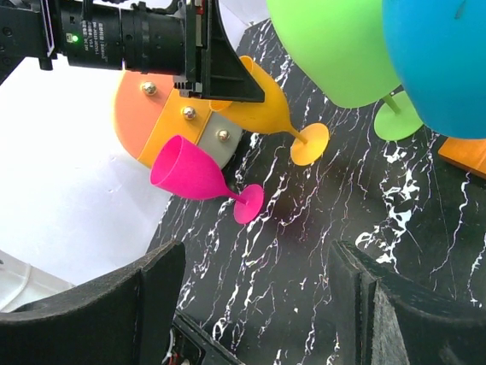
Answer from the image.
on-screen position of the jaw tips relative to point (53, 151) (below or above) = Below
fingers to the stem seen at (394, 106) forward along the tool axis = 28.0cm
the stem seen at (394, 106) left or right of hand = Right
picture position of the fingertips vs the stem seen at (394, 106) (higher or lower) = Lower
